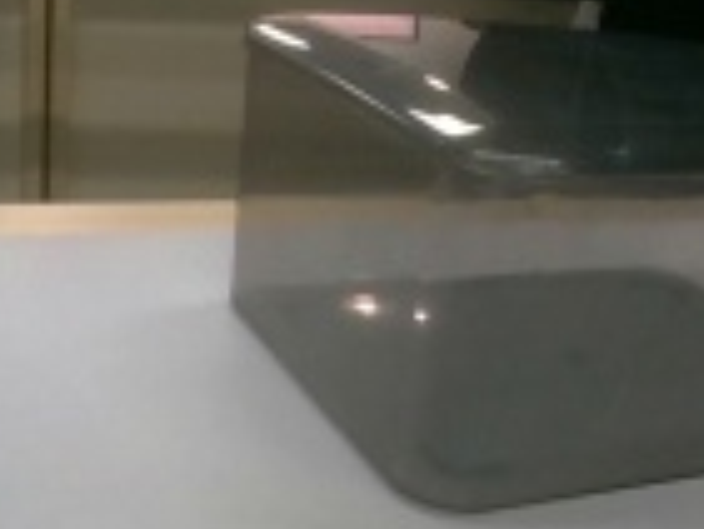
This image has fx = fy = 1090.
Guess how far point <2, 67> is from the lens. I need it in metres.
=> I'd estimate 1.484m.
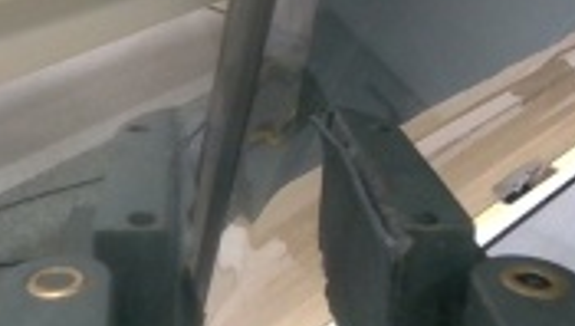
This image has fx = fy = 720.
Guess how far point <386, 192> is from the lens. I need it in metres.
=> I'd estimate 0.086m.
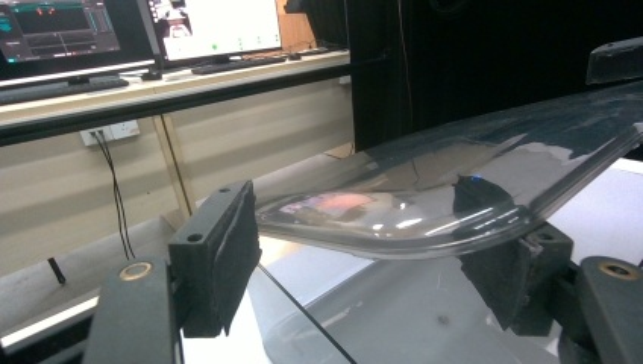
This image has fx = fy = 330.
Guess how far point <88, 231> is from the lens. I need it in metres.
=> I'd estimate 1.175m.
